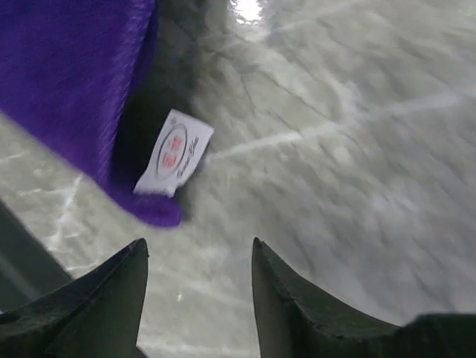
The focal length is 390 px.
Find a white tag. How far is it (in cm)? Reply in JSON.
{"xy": [185, 135], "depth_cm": 17.0}
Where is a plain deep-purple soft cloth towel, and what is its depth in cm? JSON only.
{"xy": [54, 42], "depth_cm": 12.5}
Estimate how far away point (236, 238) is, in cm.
19.5
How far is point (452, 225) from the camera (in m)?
0.148
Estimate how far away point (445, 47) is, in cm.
12.2
